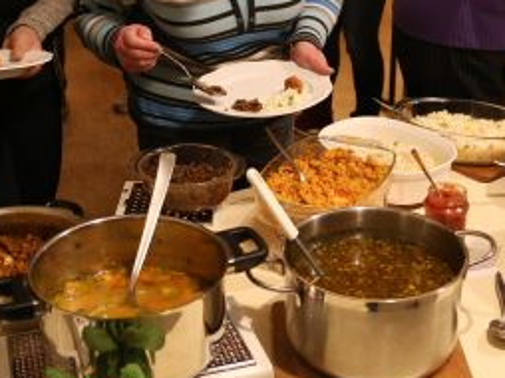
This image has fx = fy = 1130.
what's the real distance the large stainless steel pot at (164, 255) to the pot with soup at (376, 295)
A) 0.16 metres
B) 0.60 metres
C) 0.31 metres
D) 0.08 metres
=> C
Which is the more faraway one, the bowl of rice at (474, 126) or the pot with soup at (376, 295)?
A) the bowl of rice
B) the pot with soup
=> A
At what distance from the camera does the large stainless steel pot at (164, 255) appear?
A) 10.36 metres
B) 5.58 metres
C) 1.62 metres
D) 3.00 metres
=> C
